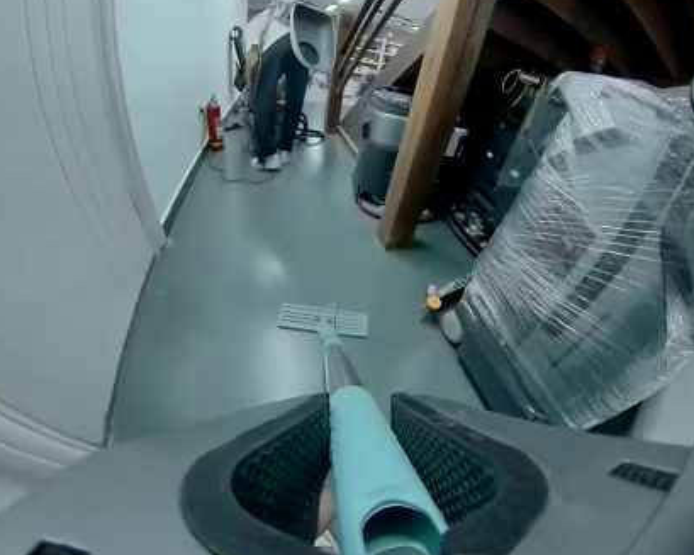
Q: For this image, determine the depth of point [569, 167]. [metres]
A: Depth: 0.562 metres.
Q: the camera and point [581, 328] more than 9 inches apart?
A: Yes.
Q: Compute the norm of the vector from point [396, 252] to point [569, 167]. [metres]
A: The distance is about 1.133 metres.
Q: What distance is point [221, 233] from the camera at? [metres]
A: It's roughly 1.533 metres from the lens.
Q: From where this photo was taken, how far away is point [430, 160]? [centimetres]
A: Point [430, 160] sits about 119.6 centimetres away.
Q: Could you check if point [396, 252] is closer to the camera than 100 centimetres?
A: No.
